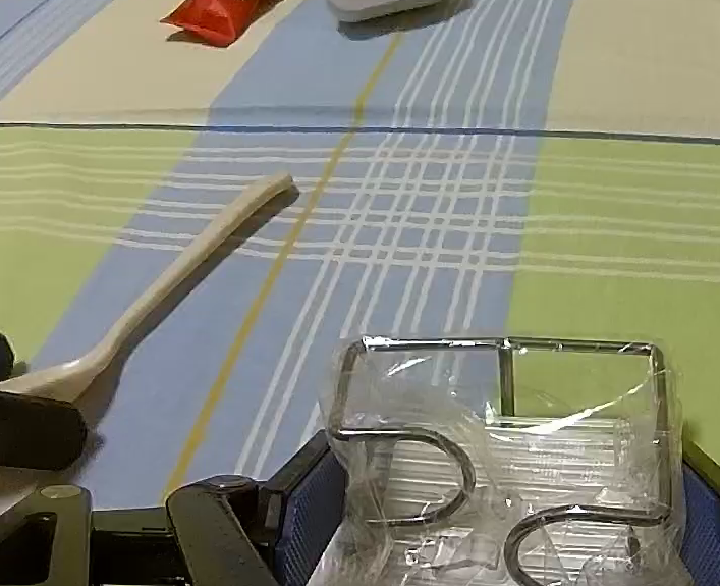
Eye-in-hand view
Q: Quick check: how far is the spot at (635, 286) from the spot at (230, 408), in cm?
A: 12.0
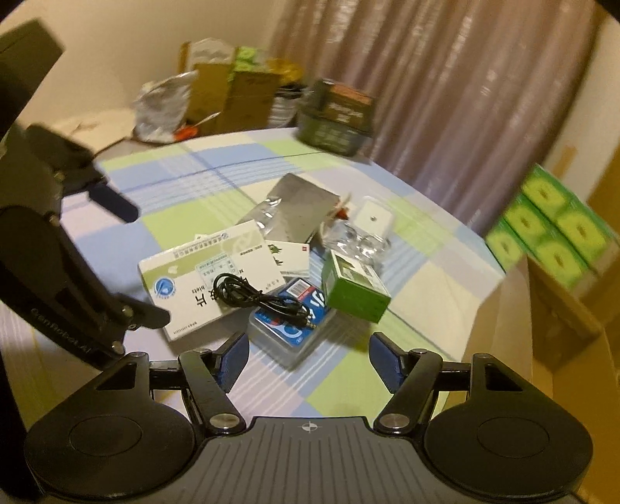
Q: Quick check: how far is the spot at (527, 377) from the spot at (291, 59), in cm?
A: 205.4
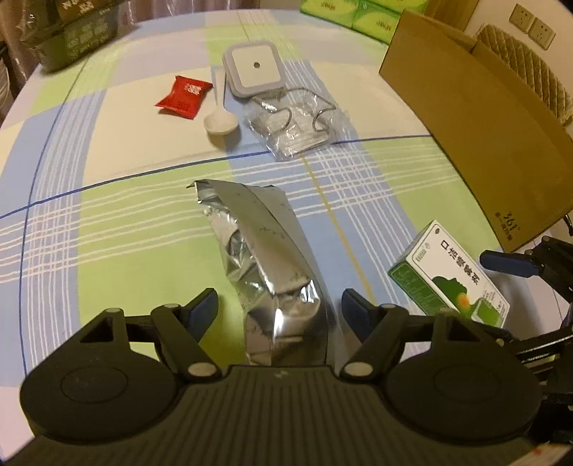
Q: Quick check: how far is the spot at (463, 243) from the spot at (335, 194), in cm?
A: 15.0
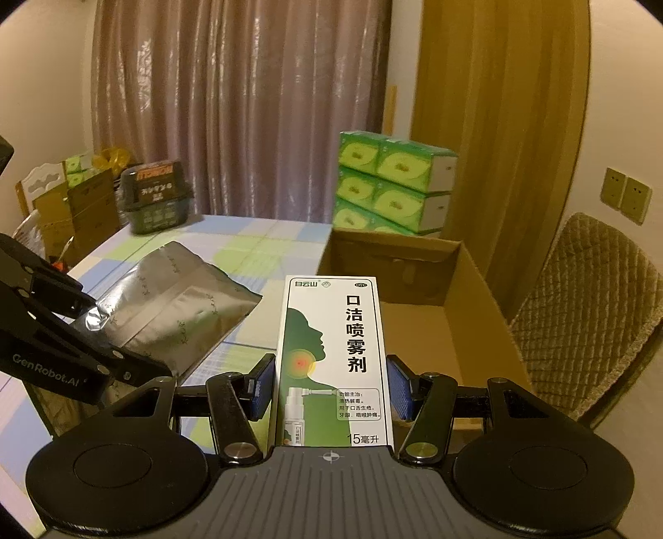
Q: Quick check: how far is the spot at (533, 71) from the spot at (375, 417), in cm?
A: 87.7
